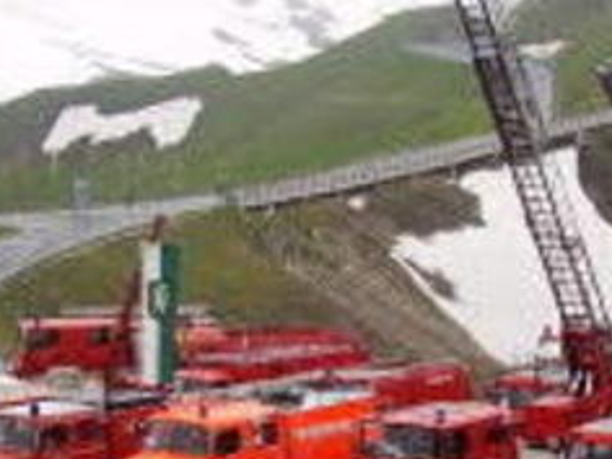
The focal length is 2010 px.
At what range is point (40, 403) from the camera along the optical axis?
1614 inches

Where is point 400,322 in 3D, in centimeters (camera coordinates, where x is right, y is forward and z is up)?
(352, 7502, -346)

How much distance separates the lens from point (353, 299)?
75.8 m

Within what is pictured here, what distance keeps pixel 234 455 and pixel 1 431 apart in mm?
4797

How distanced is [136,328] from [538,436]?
15884 mm

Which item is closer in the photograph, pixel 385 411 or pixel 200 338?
pixel 385 411

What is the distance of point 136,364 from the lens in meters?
54.9

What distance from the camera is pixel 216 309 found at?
71.7 meters

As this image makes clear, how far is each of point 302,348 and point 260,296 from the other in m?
19.3

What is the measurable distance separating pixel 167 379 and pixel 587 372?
10170mm

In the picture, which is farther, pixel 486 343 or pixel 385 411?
pixel 486 343

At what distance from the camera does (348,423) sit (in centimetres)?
4083

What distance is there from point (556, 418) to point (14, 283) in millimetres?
34121

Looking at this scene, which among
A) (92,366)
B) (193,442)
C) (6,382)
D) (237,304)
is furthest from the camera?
(237,304)

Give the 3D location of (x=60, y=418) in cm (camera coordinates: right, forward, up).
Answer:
(-480, 3978, -370)

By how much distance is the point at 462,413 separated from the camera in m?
37.8

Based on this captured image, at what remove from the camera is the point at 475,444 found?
37499mm

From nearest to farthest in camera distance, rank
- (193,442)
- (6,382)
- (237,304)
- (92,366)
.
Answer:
(193,442)
(6,382)
(92,366)
(237,304)

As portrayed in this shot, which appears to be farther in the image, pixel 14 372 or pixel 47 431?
pixel 14 372

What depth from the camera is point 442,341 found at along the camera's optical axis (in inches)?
2934

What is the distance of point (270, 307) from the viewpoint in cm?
7258

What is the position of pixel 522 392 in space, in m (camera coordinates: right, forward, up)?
(5.12, 47.69, -3.85)

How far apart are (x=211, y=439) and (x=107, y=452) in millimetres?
3786
